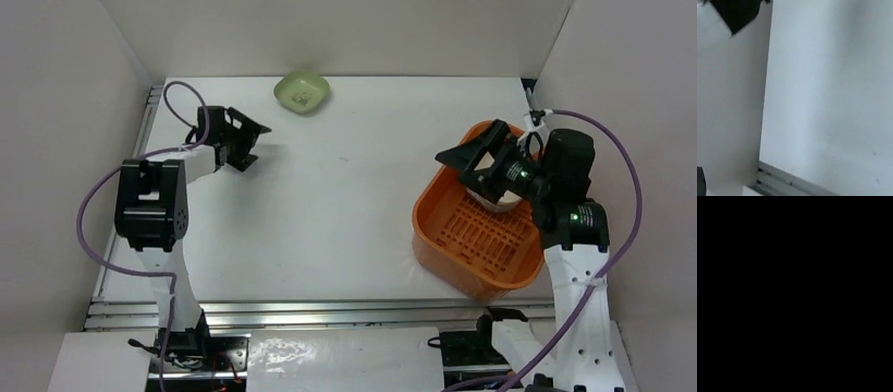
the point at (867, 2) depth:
62.9 cm
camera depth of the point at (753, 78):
96.3 cm
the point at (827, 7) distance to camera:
72.8 cm
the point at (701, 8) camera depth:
55.1 cm
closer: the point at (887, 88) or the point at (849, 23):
the point at (887, 88)
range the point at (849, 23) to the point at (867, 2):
5.1 cm
